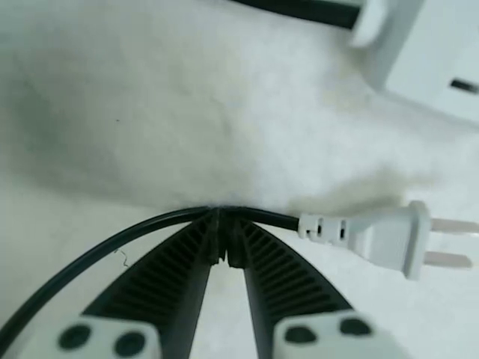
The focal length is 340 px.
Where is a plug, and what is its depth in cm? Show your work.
Location: (390, 237)
Endpoints: (377, 264), (399, 207)
Size in pixels = sqrt((399 - 377)**2 + (264 - 207)**2) = 61 px
Real size ~ 2.4 cm
Distance from the camera = focal length * real size / size in pixels = 340 * 2.4 / 61 = 13.4 cm
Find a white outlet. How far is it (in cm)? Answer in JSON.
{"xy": [423, 60], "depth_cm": 9.8}
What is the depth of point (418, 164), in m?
0.135
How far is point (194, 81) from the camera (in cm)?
12.0
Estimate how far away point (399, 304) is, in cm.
16.9
